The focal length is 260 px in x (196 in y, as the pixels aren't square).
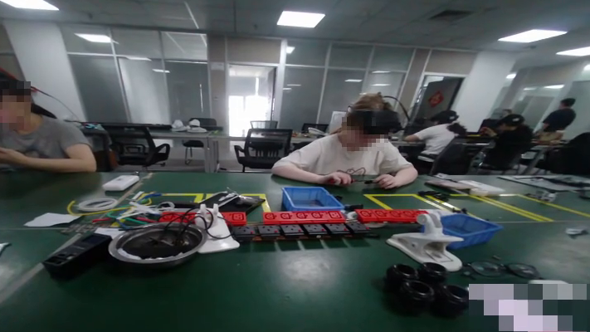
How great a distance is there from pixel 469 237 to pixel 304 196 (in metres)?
0.421

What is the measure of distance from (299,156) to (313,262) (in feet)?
2.543

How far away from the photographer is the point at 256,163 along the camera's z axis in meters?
2.680

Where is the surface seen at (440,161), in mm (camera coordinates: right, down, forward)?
(1510, -17, 3030)

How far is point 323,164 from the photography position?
4.023 ft

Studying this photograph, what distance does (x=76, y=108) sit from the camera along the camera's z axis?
4975mm

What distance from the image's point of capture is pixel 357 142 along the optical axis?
3.787ft

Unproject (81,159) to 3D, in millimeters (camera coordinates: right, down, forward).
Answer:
(-924, -38, 1040)

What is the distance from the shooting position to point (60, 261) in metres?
0.326

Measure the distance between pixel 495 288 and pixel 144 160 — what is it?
2844 millimetres

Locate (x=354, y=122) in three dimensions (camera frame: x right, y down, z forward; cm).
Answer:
(22.9, -21.8, 115.3)

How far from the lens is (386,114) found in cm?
108.9

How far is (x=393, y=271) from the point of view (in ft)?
1.283

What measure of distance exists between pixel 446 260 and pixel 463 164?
339.3 cm

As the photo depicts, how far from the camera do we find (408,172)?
4.004 ft

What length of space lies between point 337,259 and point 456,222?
38.7cm

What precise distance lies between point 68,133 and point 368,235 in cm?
131.1

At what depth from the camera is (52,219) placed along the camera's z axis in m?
0.534
